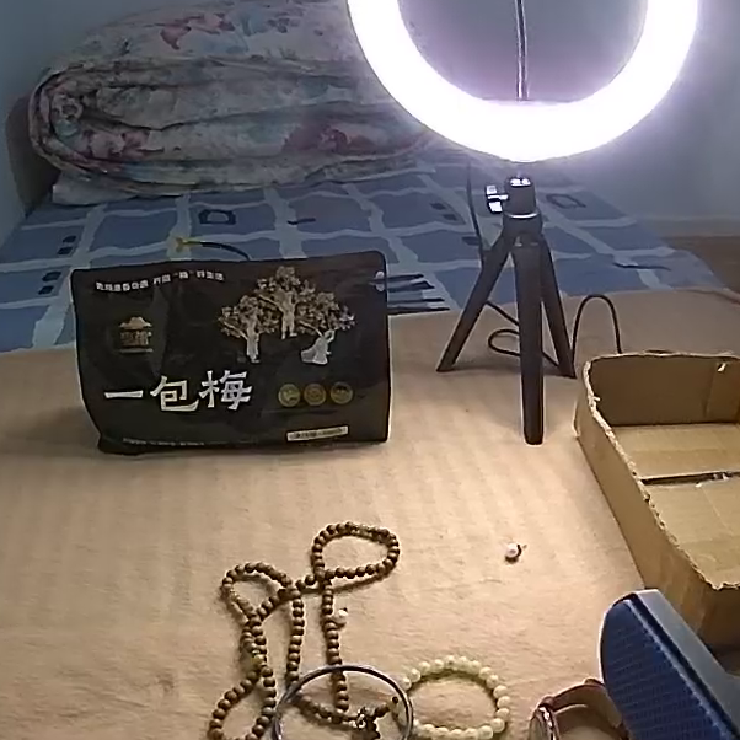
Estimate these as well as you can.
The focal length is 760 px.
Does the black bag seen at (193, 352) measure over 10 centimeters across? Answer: Yes.
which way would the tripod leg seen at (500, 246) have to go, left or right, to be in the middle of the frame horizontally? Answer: Left.
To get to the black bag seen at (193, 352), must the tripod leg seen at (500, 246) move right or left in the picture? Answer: Left.
